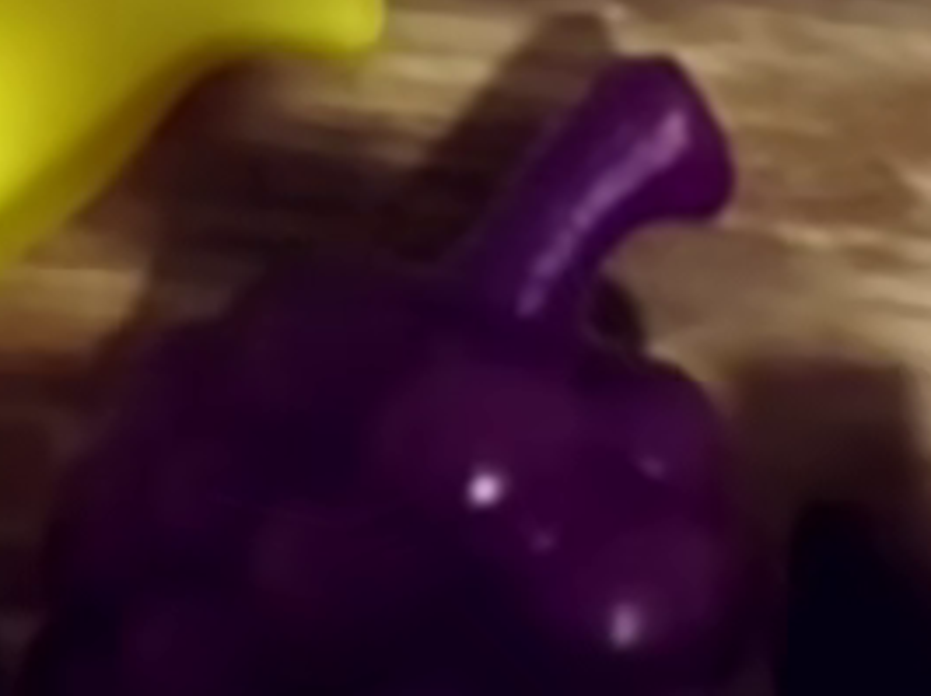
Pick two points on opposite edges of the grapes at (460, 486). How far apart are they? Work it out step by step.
Real size ~ 5.4 cm
Edges: (64, 486), (726, 486)
Size in pixels = 726 - 64 = 662 px
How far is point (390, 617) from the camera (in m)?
0.096
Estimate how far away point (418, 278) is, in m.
0.107
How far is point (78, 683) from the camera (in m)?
0.105
